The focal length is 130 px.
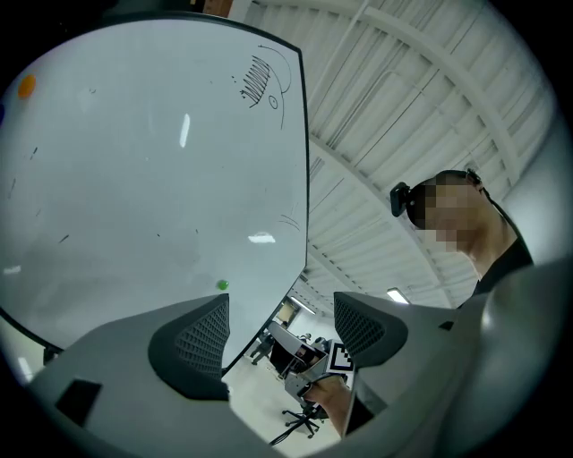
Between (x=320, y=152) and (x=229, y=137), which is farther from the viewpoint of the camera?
(x=320, y=152)

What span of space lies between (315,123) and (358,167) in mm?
750

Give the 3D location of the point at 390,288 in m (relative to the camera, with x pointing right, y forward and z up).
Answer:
(2.181, 2.205, -1.270)

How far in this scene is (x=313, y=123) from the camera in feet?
4.616

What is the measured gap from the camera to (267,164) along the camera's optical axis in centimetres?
33.3

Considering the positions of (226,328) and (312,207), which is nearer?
(226,328)

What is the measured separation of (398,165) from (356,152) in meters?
0.489

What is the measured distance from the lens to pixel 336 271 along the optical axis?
9.496ft

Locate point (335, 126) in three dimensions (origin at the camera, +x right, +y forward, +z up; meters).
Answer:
(0.584, 1.284, 1.148)

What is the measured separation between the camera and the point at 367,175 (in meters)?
1.427

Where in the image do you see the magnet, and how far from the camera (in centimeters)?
[222, 285], 35.2 centimeters

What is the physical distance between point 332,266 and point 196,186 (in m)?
3.130

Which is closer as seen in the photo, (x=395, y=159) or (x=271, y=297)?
(x=271, y=297)

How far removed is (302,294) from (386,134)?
4.466m

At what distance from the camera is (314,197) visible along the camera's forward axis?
7.001ft

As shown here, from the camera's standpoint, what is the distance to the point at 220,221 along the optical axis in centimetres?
28.3

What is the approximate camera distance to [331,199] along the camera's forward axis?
6.389 feet

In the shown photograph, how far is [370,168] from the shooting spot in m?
1.351
